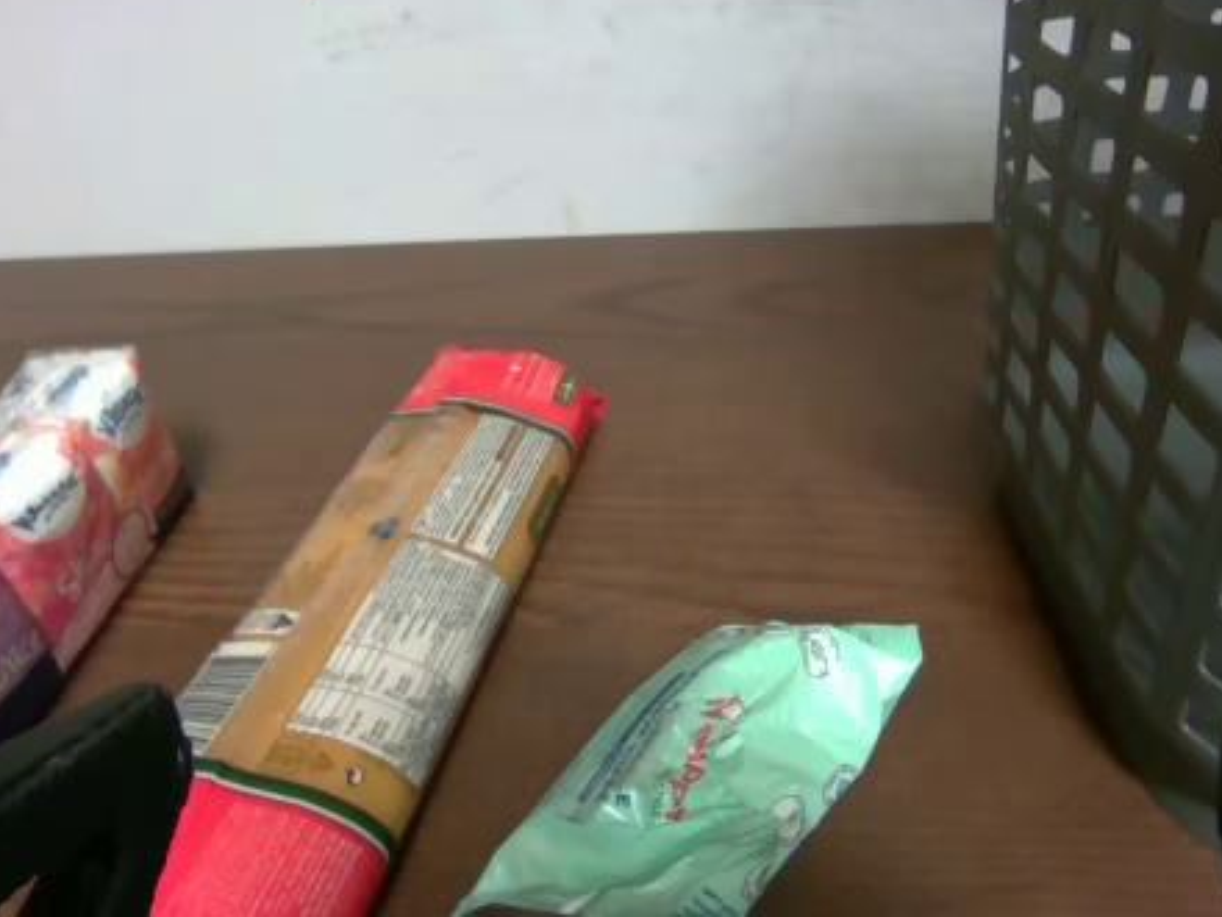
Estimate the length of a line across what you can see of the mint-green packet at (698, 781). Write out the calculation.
Real span ≈ 5.6 cm
Opposite edges: (614, 711), (787, 855)
Span in pixels = √((787 − 614)² + (855 − 711)²) = 225 px
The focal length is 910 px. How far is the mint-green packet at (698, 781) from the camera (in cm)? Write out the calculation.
Depth = focal length × real span ÷ span in pixels = 910 × 5.6 ÷ 225 = 22.6 cm
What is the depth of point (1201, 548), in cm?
19.9
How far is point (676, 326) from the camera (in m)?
0.506
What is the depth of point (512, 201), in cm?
60.4
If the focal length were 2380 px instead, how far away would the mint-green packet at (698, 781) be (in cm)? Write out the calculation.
Depth = focal length × real span ÷ span in pixels = 2380 × 5.6 ÷ 225 = 59.2 cm
